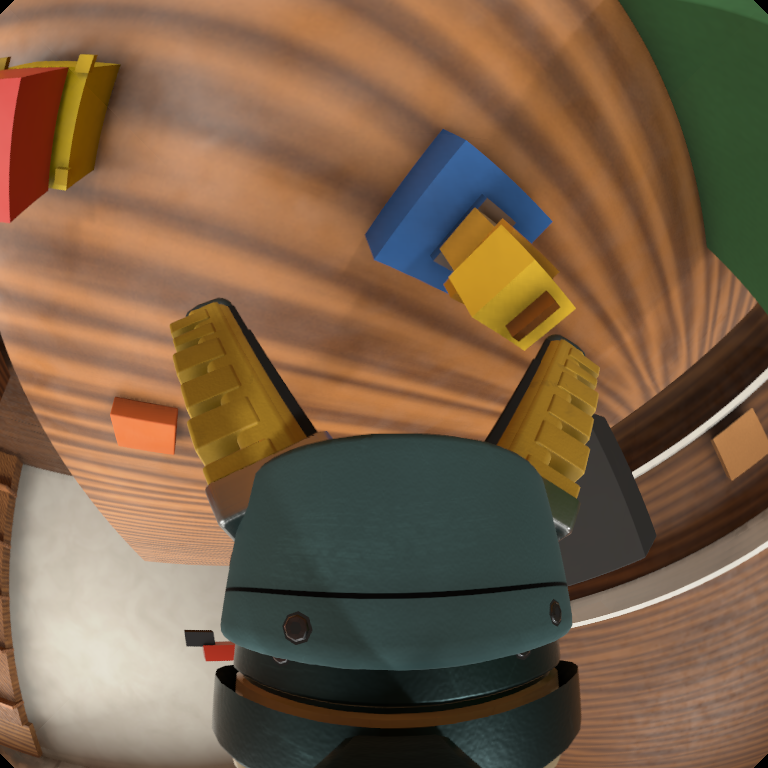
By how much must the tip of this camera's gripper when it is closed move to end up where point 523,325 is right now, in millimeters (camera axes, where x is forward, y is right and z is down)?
(6, 55, -10)

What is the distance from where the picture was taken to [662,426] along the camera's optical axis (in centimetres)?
80.8

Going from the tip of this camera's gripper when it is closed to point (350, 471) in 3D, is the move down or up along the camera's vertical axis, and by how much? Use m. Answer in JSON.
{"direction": "down", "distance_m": 0.027}

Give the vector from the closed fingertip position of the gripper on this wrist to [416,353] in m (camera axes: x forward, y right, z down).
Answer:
(0.171, 0.026, -0.013)

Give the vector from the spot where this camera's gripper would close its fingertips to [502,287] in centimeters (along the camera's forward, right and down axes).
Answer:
(-0.5, 4.2, -2.2)

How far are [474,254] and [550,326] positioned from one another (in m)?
0.051

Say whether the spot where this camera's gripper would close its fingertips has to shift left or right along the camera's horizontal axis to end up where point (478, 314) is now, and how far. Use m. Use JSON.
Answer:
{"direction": "right", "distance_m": 0.034}

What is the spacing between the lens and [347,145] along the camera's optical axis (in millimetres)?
133

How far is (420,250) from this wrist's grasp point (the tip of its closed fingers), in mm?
78

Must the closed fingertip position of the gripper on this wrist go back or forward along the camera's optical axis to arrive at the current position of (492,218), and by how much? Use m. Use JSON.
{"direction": "forward", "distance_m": 0.031}

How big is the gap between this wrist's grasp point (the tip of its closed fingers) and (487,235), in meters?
0.066

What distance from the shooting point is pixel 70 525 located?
6.134 ft

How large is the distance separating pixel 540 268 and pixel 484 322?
0.106ft

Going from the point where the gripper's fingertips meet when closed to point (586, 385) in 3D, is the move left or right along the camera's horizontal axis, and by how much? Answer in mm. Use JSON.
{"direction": "right", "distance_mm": 62}

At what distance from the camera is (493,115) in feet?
0.416

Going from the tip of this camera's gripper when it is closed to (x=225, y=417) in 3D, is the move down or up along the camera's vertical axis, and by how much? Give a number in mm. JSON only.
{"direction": "down", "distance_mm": 22}

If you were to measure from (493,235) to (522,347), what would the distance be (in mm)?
57

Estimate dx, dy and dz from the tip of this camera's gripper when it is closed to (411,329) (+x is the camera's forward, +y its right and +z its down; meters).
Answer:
(0.144, 0.020, -0.030)

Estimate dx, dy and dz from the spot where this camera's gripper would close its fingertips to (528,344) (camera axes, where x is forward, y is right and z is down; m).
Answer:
(0.029, 0.068, -0.005)

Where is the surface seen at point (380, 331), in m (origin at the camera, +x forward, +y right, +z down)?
(0.255, -0.003, -0.042)
